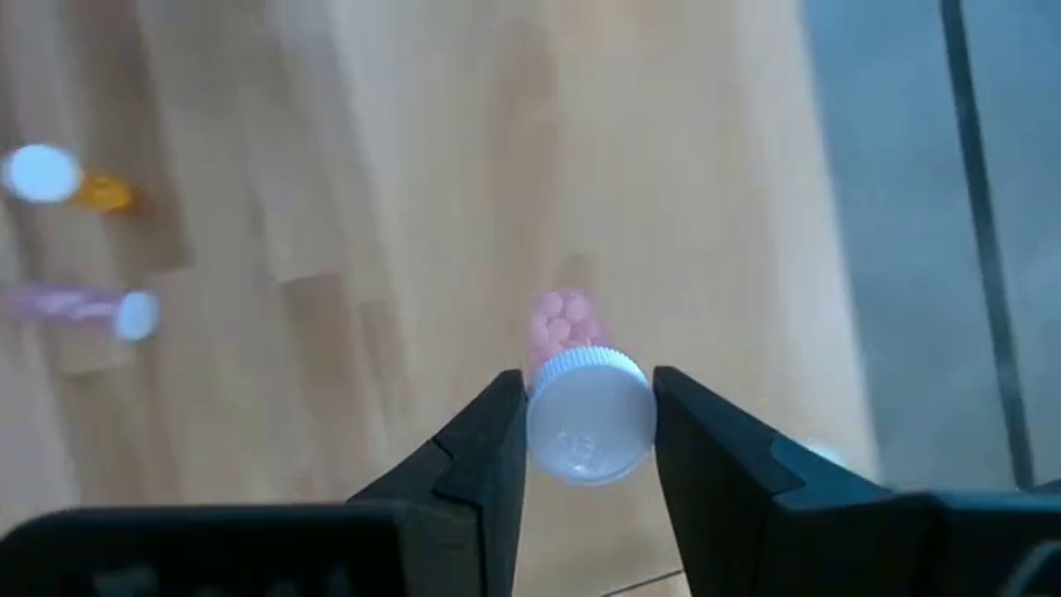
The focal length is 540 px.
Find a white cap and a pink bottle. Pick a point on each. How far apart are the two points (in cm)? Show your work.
White cap: at (591, 408), depth ≈ 10.1 cm
Pink bottle: at (63, 305), depth ≈ 30.2 cm
Offset in the image plane ≈ 28.1 cm
Depth offset = 30.2 - 10.1 = 20.1 cm
Straight-line distance = sqrt(offset in the image plane^2 + depth offset^2) = sqrt(28.1^2 + 20.1^2) = 34.5 cm
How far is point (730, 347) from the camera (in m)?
0.23
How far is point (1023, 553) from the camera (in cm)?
3.6
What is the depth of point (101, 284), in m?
0.31
